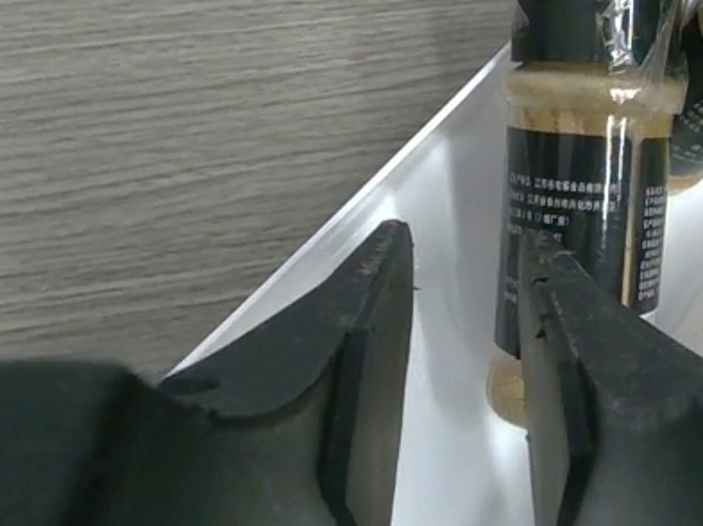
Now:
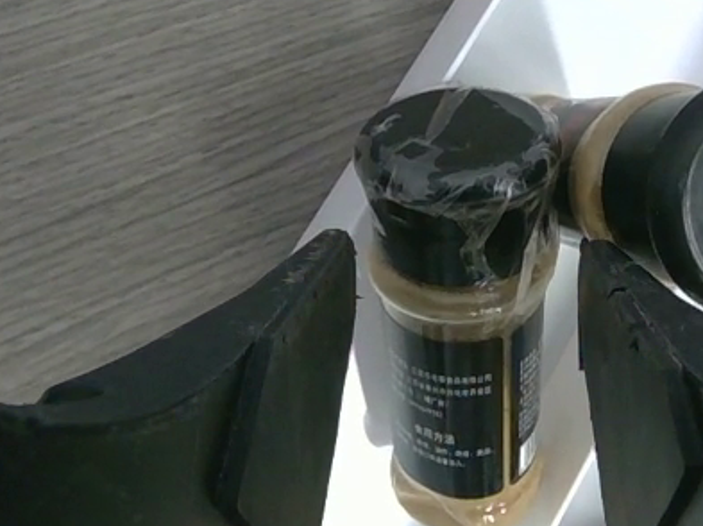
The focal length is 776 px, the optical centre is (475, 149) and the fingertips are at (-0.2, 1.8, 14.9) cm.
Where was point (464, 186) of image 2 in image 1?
out of view
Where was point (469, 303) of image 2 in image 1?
[599, 85]
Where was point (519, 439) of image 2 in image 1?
[640, 288]
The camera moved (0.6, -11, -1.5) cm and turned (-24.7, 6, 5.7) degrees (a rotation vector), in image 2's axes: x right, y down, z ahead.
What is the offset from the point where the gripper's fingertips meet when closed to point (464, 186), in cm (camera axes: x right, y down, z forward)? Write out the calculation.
Match in image 1: out of view, so can't triangulate
Depth ≈ 13.8 cm
Right of the camera = (x − centre x) × depth ÷ focal length = (464 − 475) × 13.8 ÷ 776 = -0.2 cm
Down from the camera = (y − centre y) × depth ÷ focal length = (186 − 149) × 13.8 ÷ 776 = 0.7 cm
Offset = (right, down, depth) − fingertips = (-0.2, 0.7, 13.8) − (-0.2, 1.8, 14.9) = (0.0, -1.1, -1.1) cm
Between the fingers? maybe
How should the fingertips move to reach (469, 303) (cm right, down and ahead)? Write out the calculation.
Match in image 1: (599, 85)
Lens distortion: small
Without the rotation = (599, 85) rotated by (24.7, -6, -5.7) degrees = (501, -295)
Shift in y = -295 − 303 = -598 px
Pixels from centre = -295 − 149 = -444 px
Depth = (focal length × move down − pixels from centre × move ahead) ÷ shift = (776 × (-11) − (-444) × (-1.5)) ÷ (-598) = (-8536 − 666) ÷ (-598) = -9202 ÷ (-598) = 15.4 cm
Right of the camera = (x − centre x) × depth ÷ focal length = (469 − 475) × 15.4 ÷ 776 = -0.1 cm
Down from the camera = (y − centre y) × depth ÷ focal length = (303 − 149) × 15.4 ÷ 776 = 3.1 cm
Offset = (right, down, depth) − fingertips = (-0.1, 3.1, 15.4) − (-0.2, 1.8, 14.9) = (0.1, 1.3, 0.5) cm
Between the fingers? maybe
